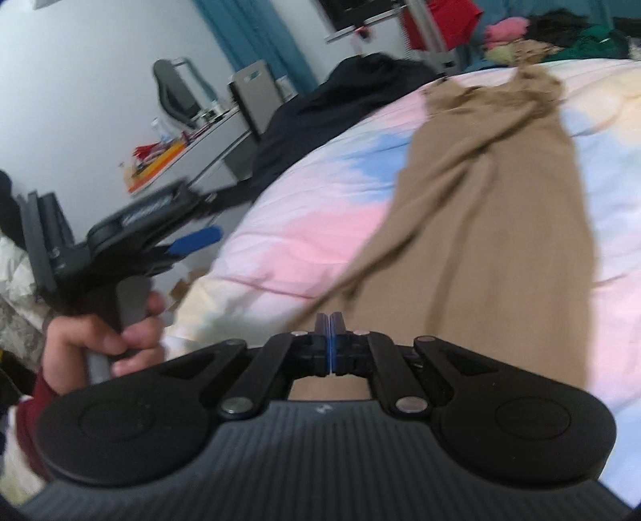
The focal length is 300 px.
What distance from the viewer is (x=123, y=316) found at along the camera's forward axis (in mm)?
174

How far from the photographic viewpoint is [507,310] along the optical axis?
0.21 m

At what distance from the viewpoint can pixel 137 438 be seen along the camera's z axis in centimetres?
4.1

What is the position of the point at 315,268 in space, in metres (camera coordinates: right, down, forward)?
(-0.015, 0.021, 0.373)

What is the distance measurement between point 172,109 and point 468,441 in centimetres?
180.6

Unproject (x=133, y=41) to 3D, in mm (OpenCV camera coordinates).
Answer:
(-1167, -1262, 1165)

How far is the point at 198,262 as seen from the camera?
1420 millimetres

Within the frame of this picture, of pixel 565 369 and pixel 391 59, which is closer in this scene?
pixel 565 369

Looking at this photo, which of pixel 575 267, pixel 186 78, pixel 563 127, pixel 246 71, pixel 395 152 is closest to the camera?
pixel 575 267

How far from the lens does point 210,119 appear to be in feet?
5.29

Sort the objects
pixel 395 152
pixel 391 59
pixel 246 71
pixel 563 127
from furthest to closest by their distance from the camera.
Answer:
pixel 246 71
pixel 391 59
pixel 395 152
pixel 563 127

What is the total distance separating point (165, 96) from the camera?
4.376 ft

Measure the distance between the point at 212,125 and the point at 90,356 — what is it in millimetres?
1449

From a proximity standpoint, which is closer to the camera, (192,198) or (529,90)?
(192,198)

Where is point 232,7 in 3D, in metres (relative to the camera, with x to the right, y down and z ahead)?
(-0.644, -1.676, 1.452)

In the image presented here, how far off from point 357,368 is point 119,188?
161.3 cm

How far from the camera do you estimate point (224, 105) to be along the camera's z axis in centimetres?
166.3

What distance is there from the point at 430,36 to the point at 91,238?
129.6 centimetres

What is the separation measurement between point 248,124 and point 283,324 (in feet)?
4.20

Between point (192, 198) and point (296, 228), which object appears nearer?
point (192, 198)

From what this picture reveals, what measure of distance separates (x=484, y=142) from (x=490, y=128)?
0.095ft

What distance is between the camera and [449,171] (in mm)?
362

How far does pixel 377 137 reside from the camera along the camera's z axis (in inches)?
21.90
